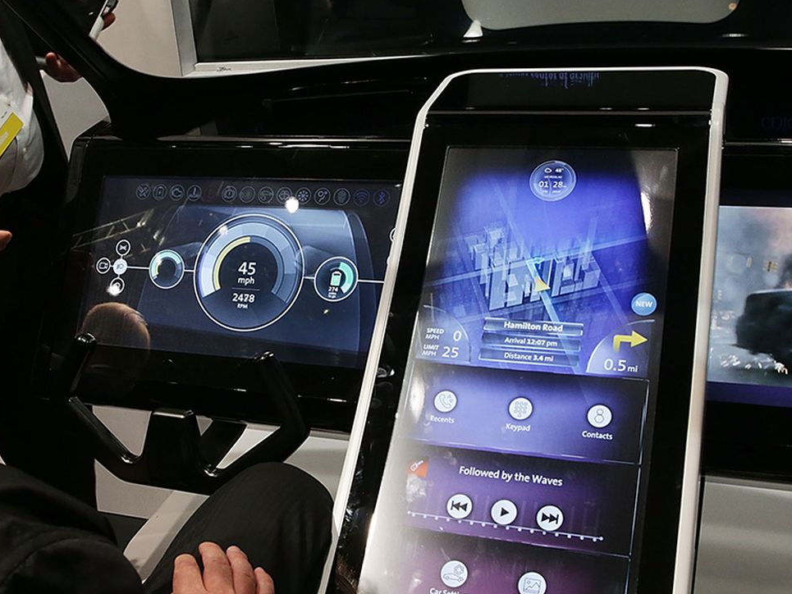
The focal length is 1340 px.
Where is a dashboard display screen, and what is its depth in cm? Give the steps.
Pixel: (239, 267)
Endpoints: (88, 267), (384, 264)
Span in pixels = √((384 - 88)² + (267 - 264)²) = 296 px
Physical span ≈ 32.6 cm
Distance from the camera = focal length × physical span / span in pixels = 1340 × 32.6 / 296 = 147.6 cm
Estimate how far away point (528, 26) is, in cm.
146.7
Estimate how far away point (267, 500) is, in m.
1.379
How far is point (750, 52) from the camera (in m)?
1.385
